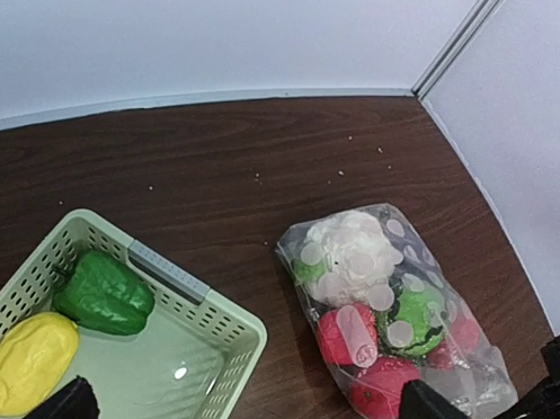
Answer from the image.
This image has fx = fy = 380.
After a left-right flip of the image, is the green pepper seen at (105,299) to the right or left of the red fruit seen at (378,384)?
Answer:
right
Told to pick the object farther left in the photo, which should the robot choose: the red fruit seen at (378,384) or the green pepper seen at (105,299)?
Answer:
the green pepper
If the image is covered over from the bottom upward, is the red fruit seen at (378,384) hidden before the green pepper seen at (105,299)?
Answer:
yes
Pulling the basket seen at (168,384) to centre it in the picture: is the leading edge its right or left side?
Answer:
right
